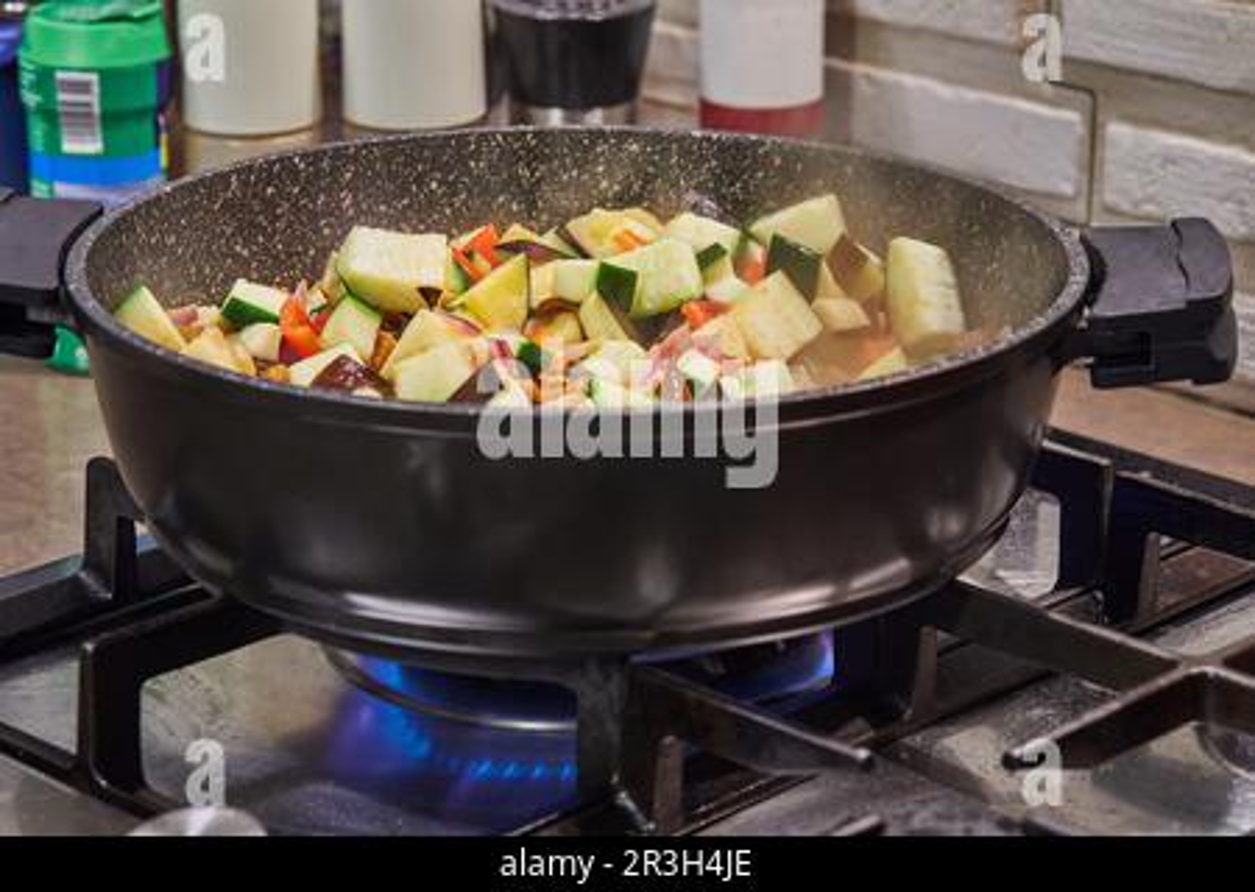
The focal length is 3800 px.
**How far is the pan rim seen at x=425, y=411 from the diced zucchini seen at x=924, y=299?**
23 centimetres.

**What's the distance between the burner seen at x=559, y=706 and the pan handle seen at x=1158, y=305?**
20 centimetres.

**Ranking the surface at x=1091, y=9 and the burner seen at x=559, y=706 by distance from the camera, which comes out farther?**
The surface at x=1091, y=9.

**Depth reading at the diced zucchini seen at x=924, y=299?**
110 centimetres.

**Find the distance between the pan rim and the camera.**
92 centimetres.

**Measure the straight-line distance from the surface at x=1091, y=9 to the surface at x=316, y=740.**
44 centimetres.

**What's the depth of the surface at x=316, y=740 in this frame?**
104 centimetres.

